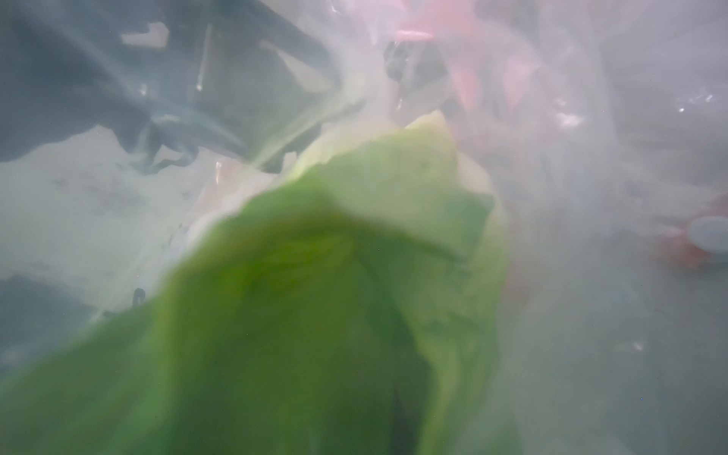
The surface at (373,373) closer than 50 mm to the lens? nope
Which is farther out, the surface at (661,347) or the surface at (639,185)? surface at (639,185)
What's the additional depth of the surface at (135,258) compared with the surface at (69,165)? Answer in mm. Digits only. 113
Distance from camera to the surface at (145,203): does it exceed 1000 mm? nope
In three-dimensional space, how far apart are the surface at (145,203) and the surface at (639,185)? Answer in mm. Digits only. 712
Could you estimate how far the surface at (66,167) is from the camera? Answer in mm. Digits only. 447
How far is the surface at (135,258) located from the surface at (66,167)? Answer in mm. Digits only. 198
